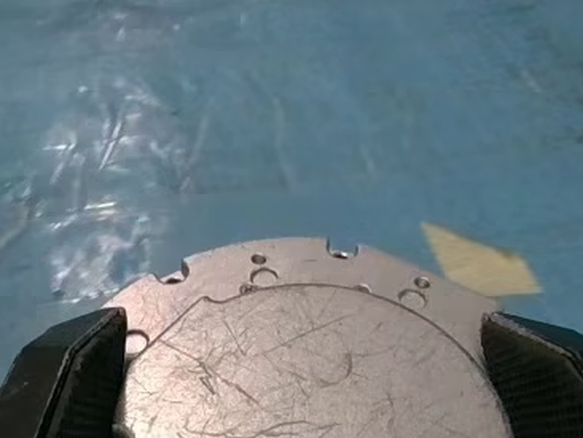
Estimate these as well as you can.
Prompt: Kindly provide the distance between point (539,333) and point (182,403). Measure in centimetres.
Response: 5.1 cm

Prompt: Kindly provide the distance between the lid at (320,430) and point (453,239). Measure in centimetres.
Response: 11.7 cm

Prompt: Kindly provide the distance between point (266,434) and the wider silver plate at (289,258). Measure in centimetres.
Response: 3.8 cm

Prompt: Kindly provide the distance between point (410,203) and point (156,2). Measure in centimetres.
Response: 15.1 cm

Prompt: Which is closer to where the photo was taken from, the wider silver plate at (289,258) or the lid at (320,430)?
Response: the lid

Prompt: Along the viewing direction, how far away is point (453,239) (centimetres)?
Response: 19.1 cm

